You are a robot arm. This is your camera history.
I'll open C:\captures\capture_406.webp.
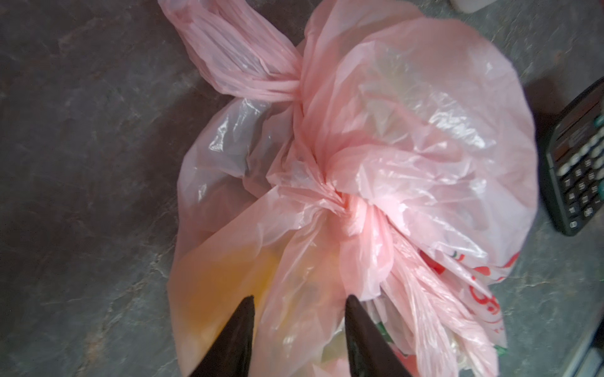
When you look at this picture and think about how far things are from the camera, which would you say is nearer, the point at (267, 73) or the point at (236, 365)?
point at (236, 365)

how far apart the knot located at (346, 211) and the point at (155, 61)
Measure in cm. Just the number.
19

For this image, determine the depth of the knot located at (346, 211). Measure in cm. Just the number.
9

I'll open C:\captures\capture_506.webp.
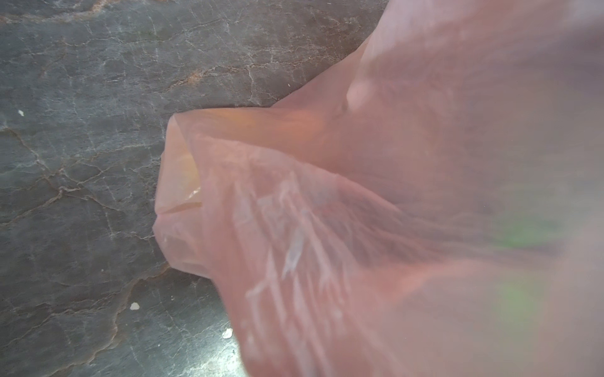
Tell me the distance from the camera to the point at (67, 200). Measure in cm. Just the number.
18

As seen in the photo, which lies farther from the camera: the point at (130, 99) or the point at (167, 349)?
point at (130, 99)

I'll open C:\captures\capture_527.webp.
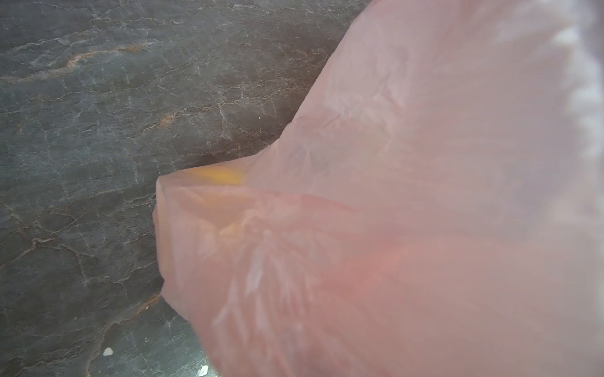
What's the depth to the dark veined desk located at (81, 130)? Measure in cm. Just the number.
22

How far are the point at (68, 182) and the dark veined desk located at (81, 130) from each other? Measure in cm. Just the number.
5

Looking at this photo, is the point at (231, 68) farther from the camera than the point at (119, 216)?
Yep.

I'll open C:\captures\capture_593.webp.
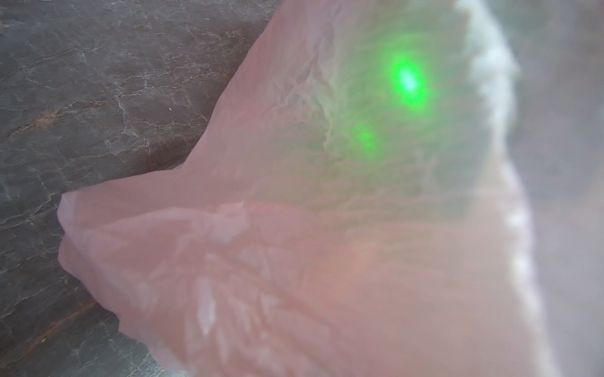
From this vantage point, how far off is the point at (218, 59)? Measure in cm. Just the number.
31

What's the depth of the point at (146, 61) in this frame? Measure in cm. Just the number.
26

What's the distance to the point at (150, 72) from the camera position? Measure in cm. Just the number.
26

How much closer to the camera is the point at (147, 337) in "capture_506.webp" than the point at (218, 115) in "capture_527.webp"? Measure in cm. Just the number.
9

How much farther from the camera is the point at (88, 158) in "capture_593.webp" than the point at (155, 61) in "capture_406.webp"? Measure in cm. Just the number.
4

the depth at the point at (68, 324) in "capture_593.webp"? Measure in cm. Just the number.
17

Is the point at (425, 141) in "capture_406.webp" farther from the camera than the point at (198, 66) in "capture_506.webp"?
Nope.

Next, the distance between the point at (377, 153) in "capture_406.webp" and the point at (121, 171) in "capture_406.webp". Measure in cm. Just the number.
19

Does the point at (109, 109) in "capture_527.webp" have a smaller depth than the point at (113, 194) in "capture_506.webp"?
Nope.

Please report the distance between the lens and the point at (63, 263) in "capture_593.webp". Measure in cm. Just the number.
18

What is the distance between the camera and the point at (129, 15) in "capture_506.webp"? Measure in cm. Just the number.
23

